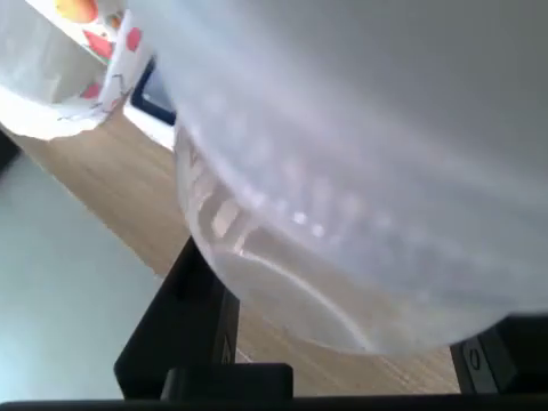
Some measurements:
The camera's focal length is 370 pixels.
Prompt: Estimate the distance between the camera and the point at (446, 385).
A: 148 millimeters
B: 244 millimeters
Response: B: 244 millimeters

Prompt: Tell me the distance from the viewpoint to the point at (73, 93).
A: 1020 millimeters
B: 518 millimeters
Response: B: 518 millimeters

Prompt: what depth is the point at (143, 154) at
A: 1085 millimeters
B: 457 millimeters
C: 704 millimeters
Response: B: 457 millimeters

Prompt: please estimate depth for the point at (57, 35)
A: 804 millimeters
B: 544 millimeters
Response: B: 544 millimeters

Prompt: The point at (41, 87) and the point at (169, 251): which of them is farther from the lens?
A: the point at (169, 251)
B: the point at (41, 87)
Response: B: the point at (41, 87)

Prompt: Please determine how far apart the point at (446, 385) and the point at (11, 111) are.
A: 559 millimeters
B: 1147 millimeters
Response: A: 559 millimeters

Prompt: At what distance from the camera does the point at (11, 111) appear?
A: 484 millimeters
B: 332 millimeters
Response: A: 484 millimeters

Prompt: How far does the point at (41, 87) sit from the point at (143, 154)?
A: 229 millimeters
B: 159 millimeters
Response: B: 159 millimeters

